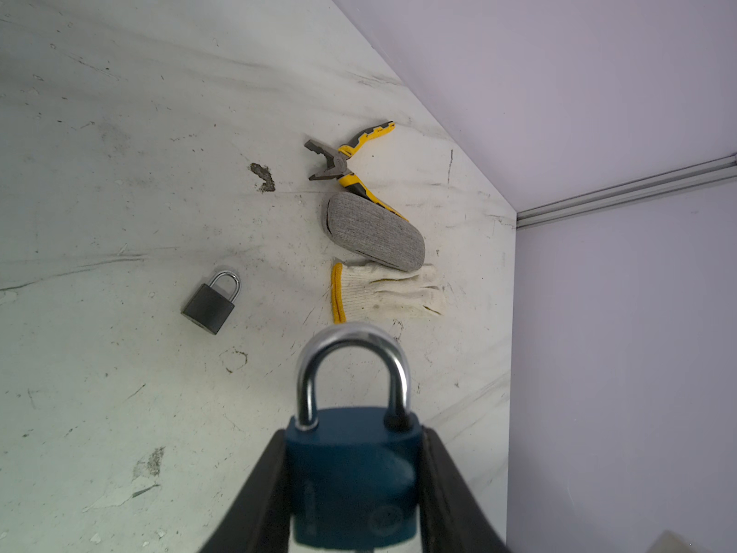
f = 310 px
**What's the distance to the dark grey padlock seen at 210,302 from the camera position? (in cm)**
Around 26 cm.

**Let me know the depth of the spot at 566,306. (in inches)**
Approximately 26 in.

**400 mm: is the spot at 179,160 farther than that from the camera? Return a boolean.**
False

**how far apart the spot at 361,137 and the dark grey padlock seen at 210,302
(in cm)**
It comes to 26 cm.

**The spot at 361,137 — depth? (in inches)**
Somewhere near 16 in.

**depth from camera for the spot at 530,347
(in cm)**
I'd estimate 69 cm.

